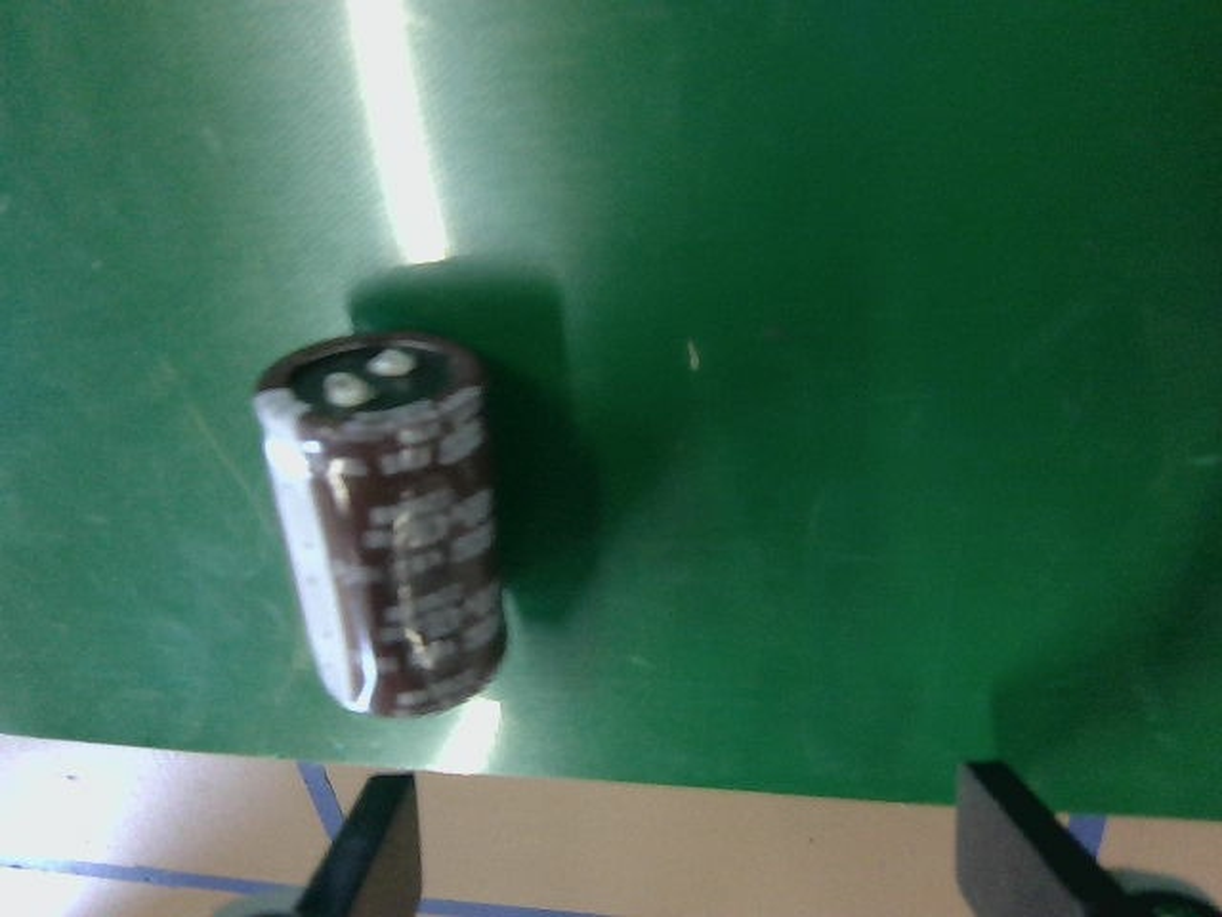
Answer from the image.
Q1. Could you tell me how long the capacitor is in the real world?
A1. 5.4 centimeters

Q2. Let's figure out how wide the capacitor is.
A2. 2.7 centimeters

Q3. How far is the capacitor from me, looking through this camera?
A3. 10.7 centimeters

